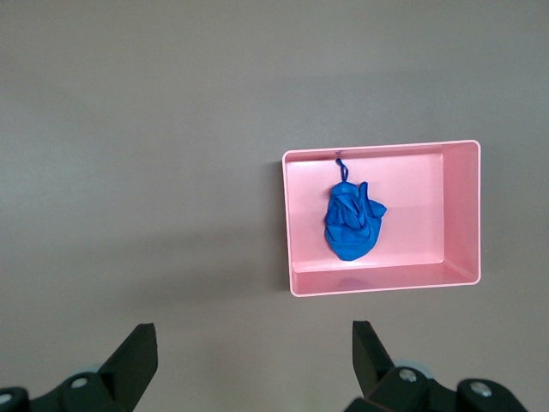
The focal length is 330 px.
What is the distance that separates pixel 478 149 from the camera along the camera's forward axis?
1.730 ft

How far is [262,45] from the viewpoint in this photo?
60.1 cm

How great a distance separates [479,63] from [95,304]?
864 millimetres

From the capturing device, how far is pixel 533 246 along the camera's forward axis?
643 mm

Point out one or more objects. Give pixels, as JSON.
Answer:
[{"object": "pink bin", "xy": [382, 154]}]

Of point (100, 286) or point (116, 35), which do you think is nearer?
point (116, 35)

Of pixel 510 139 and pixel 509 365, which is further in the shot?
pixel 509 365

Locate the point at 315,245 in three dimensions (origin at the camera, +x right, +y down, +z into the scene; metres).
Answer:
(0.074, 0.074, 0.642)

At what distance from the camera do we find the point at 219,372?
2.181 feet

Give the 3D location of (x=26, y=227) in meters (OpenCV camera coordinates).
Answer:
(-0.480, 0.038, 0.630)

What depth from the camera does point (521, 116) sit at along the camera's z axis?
61.8 centimetres

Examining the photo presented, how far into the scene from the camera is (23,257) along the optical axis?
63.7 cm

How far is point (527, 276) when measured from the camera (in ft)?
2.132

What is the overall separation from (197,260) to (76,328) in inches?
11.04

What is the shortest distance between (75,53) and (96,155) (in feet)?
0.614

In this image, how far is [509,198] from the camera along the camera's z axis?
2.078 ft

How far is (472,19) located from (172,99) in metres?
0.567

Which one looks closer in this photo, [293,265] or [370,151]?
[370,151]
